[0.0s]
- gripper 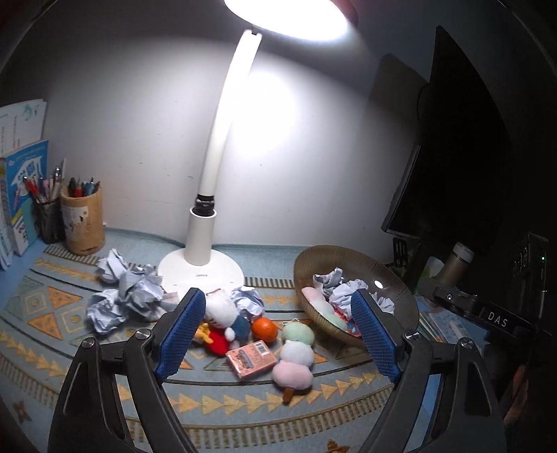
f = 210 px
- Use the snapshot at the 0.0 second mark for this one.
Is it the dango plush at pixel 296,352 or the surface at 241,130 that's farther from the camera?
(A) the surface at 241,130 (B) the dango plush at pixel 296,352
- A
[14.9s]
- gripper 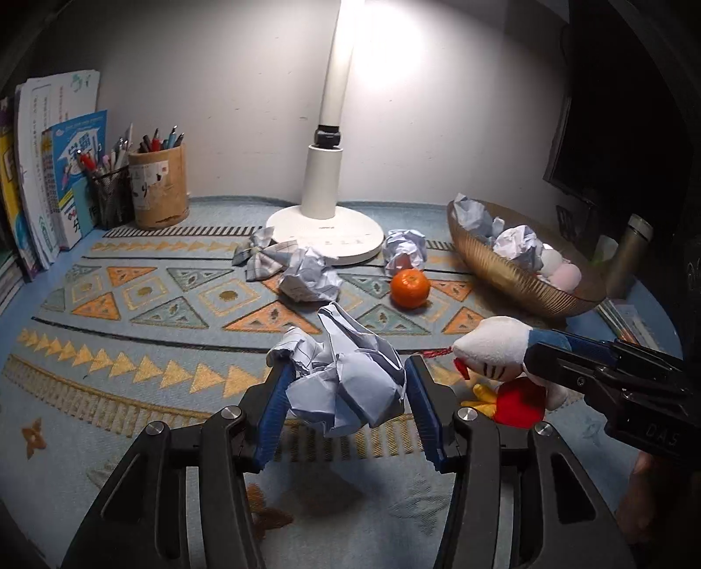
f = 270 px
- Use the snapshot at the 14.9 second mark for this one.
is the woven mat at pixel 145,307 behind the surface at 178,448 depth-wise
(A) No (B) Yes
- B
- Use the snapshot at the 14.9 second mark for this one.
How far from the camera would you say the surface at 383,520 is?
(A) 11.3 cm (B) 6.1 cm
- A
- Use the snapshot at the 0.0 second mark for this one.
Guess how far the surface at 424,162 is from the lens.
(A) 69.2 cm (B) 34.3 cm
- B
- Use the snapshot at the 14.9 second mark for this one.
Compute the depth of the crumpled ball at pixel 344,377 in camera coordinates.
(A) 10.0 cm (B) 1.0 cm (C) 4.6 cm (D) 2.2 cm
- A
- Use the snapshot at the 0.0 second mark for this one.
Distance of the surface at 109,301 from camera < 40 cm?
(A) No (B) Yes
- B
